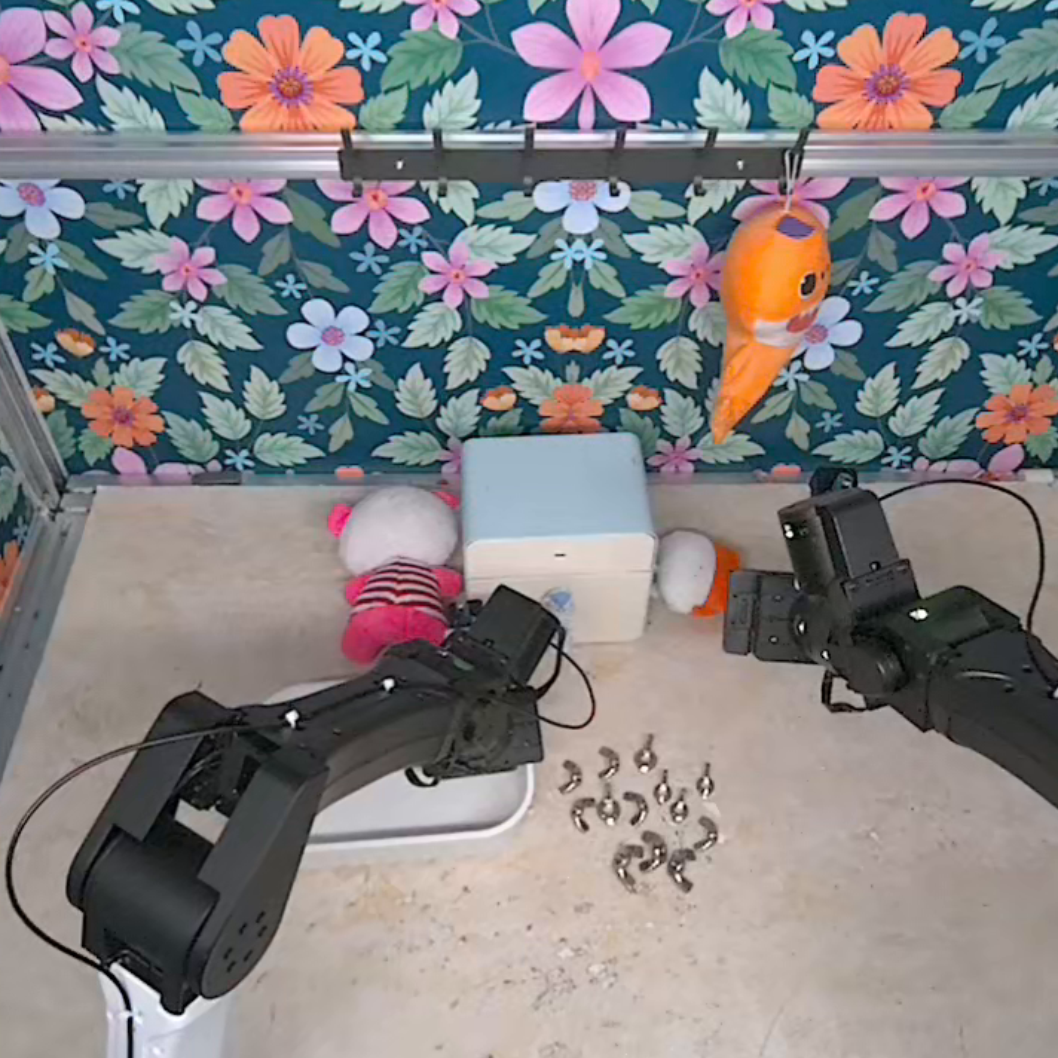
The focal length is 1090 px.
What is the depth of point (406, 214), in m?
1.012
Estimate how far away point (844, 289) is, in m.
1.086
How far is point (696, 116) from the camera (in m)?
0.945
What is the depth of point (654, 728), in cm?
103.5
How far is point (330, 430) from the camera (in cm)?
121.3
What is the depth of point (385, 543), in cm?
108.7
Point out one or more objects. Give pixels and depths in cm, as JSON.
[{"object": "orange hanging fish plush", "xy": [779, 248], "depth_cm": 93.5}, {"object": "black hook rail", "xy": [709, 165], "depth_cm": 93.4}]
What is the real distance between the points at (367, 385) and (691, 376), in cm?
34.7
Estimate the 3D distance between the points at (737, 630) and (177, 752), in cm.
44.9
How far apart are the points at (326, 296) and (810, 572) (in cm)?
59.9
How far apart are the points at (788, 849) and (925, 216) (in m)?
0.598
